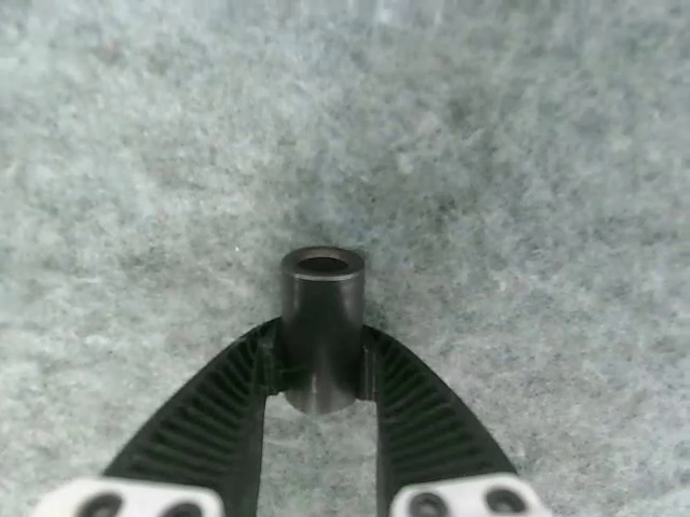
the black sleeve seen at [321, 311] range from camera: 10.2 cm.
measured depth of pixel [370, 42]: 9.9 cm.
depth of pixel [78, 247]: 11.6 cm.
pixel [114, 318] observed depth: 12.3 cm.
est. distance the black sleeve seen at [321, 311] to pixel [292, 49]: 5.5 cm.
